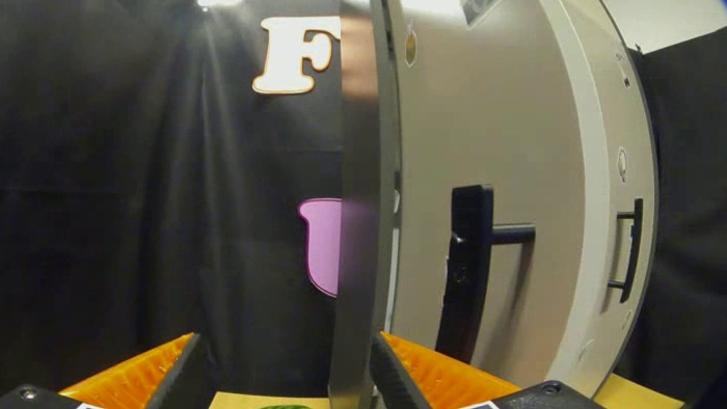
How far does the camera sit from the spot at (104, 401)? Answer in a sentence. The spot at (104, 401) has a depth from the camera of 6.2 cm.
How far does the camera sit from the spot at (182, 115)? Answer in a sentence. The spot at (182, 115) has a depth from the camera of 71.1 cm.
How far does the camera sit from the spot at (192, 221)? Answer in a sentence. The spot at (192, 221) has a depth from the camera of 76.0 cm.
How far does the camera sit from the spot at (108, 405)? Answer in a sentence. The spot at (108, 405) has a depth from the camera of 6.2 cm.
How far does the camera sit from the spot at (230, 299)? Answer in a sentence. The spot at (230, 299) has a depth from the camera of 81.6 cm.
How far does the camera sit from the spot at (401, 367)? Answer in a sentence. The spot at (401, 367) has a depth from the camera of 12.1 cm.
